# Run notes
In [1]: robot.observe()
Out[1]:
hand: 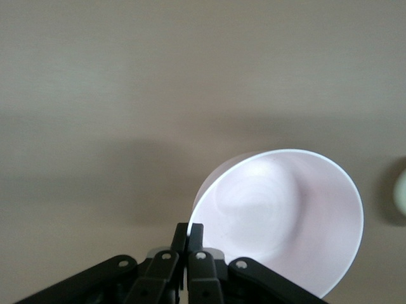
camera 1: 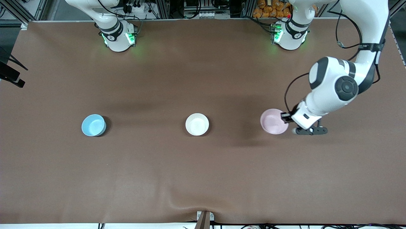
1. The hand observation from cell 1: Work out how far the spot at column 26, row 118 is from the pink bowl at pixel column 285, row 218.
Close to 31.7 cm.
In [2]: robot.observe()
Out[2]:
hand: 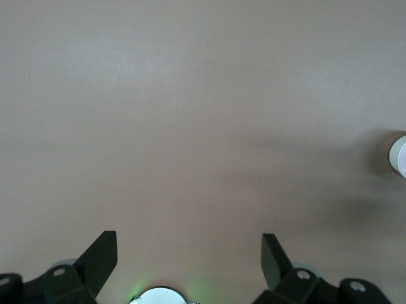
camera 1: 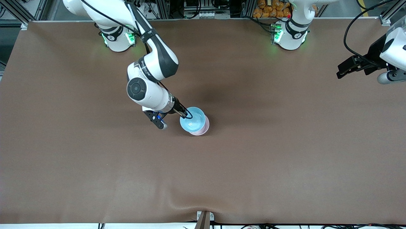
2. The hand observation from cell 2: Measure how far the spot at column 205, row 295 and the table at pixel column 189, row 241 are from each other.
About 17.6 cm.
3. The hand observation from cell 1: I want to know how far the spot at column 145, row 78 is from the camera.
I'd say 30.4 cm.
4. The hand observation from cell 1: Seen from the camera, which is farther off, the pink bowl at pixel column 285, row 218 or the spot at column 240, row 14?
The spot at column 240, row 14 is farther.
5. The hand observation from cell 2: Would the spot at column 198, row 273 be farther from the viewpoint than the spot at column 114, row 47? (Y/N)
Y
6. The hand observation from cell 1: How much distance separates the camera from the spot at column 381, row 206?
Roughly 37.5 cm.
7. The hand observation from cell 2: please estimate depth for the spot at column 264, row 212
Roughly 63.8 cm.
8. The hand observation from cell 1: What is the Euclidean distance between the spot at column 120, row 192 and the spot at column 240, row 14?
approx 27.4 cm
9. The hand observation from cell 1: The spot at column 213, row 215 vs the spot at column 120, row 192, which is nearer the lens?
Going with the spot at column 213, row 215.
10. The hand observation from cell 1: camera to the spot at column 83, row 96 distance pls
30.0 cm or so.
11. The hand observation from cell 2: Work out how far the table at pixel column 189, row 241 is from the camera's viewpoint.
That's 65.8 cm.
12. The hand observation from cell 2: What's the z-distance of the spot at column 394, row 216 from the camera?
That's 63.8 cm.
